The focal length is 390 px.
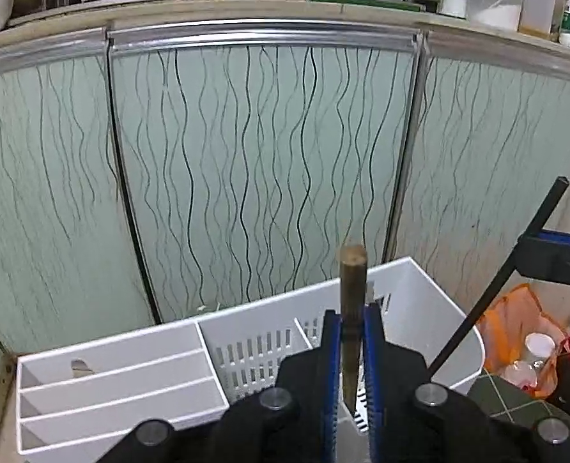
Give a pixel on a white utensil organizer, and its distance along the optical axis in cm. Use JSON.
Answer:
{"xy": [116, 377], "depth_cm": 16.3}

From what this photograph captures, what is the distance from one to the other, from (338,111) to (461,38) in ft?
0.721

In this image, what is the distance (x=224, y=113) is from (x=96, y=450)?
1.581 feet

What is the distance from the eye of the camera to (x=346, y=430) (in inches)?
6.47

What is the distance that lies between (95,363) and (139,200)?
0.466m

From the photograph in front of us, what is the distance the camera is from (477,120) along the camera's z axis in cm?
56.7

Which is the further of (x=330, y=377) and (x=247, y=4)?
(x=247, y=4)

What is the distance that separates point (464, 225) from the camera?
687 millimetres

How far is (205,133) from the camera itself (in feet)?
1.823

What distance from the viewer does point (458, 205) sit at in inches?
25.99

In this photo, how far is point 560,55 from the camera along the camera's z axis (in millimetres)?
511

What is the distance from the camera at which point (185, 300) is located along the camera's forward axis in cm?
73.0

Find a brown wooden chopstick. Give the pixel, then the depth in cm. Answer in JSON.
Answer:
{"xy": [352, 306], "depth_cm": 11.4}

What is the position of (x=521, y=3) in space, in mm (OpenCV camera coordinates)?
(404, -413, 518)

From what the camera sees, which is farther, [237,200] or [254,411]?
[237,200]

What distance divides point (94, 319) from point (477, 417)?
0.812 metres

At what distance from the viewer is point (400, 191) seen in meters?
0.632

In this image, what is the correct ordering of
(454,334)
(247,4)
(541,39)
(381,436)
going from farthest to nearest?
(541,39), (247,4), (454,334), (381,436)

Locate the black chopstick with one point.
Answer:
(500, 275)

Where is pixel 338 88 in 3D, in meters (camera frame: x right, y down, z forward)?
(0.073, -0.207, 0.537)
